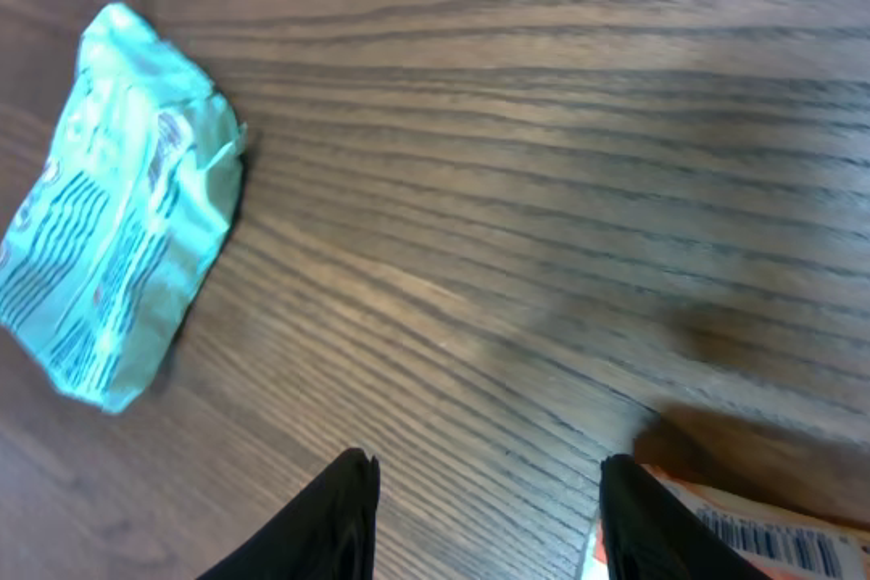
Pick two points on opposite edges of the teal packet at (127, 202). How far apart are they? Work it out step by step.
Physical size ~ 12.2 cm
Edge pixels: (55, 388), (184, 58)
Size in pixels = sqrt((184 - 55)**2 + (388 - 58)**2) = 354 px
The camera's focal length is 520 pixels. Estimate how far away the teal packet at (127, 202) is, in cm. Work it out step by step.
Depth = focal length * physical size / size in pixels = 520 * 12.2 / 354 = 17.9 cm
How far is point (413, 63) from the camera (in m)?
0.138
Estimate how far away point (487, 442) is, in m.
0.147
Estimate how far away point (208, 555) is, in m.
0.214
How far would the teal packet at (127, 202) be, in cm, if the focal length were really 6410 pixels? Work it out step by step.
Depth = focal length * physical size / size in pixels = 6410 * 12.2 / 354 = 220.9 cm
